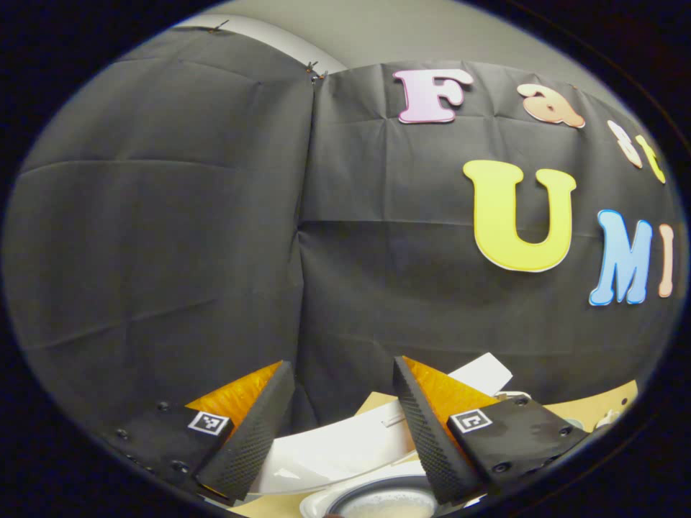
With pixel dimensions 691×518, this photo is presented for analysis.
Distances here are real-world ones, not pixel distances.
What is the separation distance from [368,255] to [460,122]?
0.57m

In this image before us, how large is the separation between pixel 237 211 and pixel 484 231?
0.69m

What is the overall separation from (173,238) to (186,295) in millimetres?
173

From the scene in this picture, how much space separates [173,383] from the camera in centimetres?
41.9

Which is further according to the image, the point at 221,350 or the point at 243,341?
the point at 243,341

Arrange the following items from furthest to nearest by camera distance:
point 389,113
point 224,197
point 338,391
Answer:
point 338,391
point 389,113
point 224,197

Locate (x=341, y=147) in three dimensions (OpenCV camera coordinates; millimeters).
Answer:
(-12, -459, 742)

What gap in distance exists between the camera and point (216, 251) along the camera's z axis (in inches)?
22.46

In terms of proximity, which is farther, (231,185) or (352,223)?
(352,223)

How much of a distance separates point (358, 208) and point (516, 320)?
0.61m

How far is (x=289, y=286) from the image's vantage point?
0.80m

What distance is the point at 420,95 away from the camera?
57.6cm

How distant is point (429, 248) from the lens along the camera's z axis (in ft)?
1.99

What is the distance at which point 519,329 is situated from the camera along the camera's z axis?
481 mm

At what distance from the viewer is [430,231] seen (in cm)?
60.2

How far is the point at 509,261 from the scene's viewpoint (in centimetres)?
49.0

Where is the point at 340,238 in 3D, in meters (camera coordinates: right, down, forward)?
(-0.017, -0.076, 0.747)

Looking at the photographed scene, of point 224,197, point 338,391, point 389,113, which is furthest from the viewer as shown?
point 338,391

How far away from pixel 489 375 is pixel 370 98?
0.97m

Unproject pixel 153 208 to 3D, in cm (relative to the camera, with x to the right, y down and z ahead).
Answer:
(-45.8, -13.8, 39.8)

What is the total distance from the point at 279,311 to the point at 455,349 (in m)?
0.59

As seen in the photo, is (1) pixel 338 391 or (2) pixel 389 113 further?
(1) pixel 338 391

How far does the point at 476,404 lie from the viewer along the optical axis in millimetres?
75
